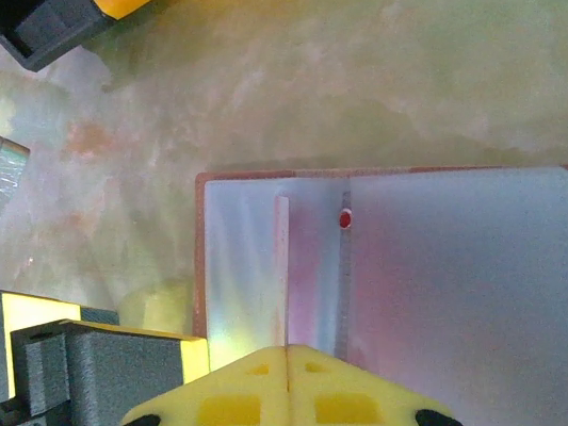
[request] So how far away from us is the credit card at pixel (281,268) in this picture?
[a] 4.3 cm
[b] 7.8 cm
[c] 14.1 cm
[d] 2.4 cm
[reply] c
[request] The spot at (553,140) or the spot at (86,64), which one's closer?
[a] the spot at (553,140)
[b] the spot at (86,64)
[reply] a
[request] Give me the direct distance from the credit card at pixel (281,268) to the card holder at pixel (468,268).
[a] 6.3 cm
[b] 11.0 cm
[reply] a
[request] What depth does the camera see the card holder at pixel (468,268) at?
[a] 9.6 cm
[b] 17.4 cm
[c] 31.7 cm
[d] 5.2 cm
[reply] a
[request] Using depth, how far is the spot at (86,64) from the spot at (188,163)?
[a] 29.7 cm
[b] 59.0 cm
[c] 7.5 cm
[d] 14.9 cm
[reply] d
[request] depth from camera for the spot at (188,163)
[a] 36.2 cm
[b] 20.1 cm
[reply] b
